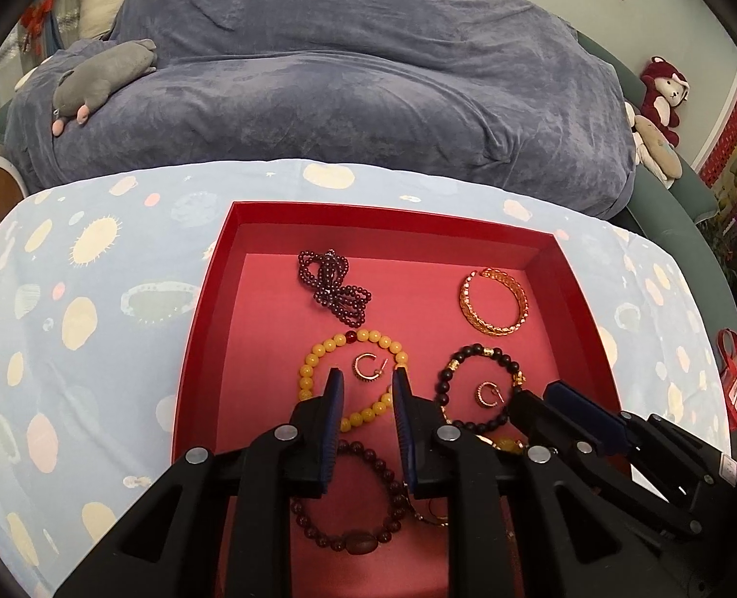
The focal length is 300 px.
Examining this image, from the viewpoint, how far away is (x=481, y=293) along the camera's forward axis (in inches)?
8.55

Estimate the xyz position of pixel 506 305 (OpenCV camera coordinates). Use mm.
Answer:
(108, 5, 216)

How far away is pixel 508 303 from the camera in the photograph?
217 millimetres

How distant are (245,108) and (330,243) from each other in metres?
0.565

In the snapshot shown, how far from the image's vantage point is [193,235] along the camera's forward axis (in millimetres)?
210

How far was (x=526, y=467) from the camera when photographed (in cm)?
6.0

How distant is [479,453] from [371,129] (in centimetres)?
68.4

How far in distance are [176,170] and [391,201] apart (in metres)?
0.238

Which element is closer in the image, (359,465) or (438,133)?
(359,465)

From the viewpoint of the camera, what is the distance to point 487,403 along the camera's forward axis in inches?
6.60

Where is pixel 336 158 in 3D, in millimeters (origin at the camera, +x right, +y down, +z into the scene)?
(-76, -333, 651)

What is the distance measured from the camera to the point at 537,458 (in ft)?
0.202

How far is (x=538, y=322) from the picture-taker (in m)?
0.212

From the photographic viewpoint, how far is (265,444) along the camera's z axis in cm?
7.2

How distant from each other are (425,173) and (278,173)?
1.771 ft

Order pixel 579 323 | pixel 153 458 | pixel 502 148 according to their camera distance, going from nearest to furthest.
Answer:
pixel 153 458, pixel 579 323, pixel 502 148

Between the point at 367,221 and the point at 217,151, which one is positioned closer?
the point at 367,221

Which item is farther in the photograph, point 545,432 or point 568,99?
point 568,99

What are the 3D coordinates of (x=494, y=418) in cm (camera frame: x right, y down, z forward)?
(8.0, 7.6, 16.6)

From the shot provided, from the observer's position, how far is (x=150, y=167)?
1.840ft

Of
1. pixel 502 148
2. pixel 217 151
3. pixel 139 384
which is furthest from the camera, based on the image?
pixel 502 148

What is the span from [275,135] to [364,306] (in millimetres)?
578

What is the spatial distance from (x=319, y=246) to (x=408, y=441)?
0.511 ft
